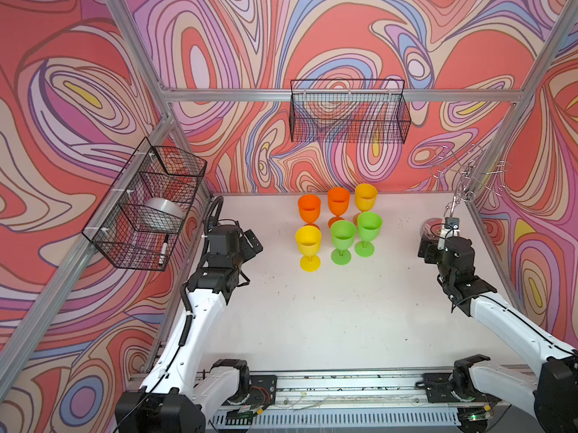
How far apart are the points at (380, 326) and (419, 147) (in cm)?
71.1
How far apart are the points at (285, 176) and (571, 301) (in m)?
1.057
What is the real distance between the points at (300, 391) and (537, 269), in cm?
81.6
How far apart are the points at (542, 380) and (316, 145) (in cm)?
94.8
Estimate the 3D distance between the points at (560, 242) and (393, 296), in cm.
50.6
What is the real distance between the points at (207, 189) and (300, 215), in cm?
50.7
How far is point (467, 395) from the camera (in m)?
0.687
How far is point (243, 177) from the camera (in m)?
1.214
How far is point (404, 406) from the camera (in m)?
0.728
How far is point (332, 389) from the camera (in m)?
0.760
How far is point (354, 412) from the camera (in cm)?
71.8
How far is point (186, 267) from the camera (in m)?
1.048
